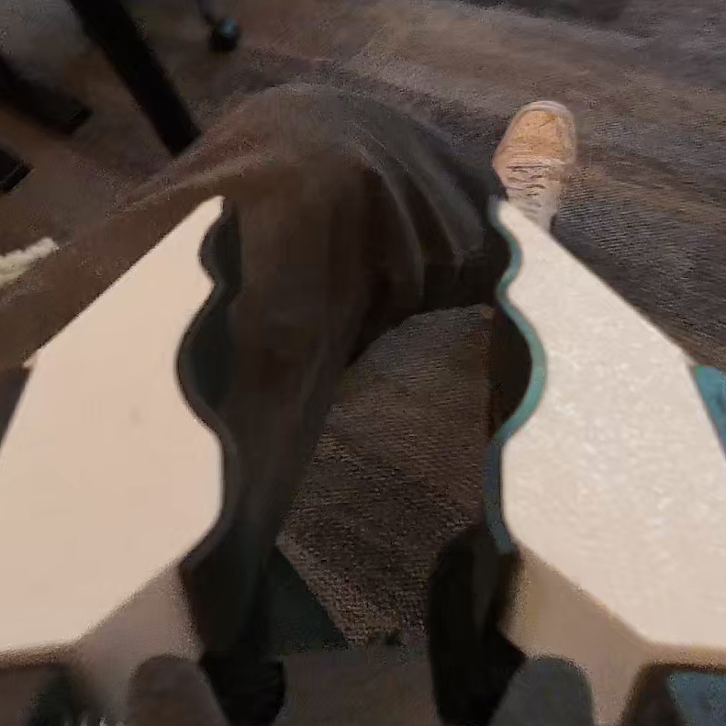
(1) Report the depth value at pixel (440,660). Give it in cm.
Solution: approx. 31.3 centimeters
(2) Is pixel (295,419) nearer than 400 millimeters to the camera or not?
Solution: yep
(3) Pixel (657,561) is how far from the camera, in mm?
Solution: approx. 71 millimeters
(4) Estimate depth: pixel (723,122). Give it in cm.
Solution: approx. 107.9 centimeters
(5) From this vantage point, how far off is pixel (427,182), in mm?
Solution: approx. 307 millimeters
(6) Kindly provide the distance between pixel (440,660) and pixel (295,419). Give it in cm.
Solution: approx. 11.8 centimeters
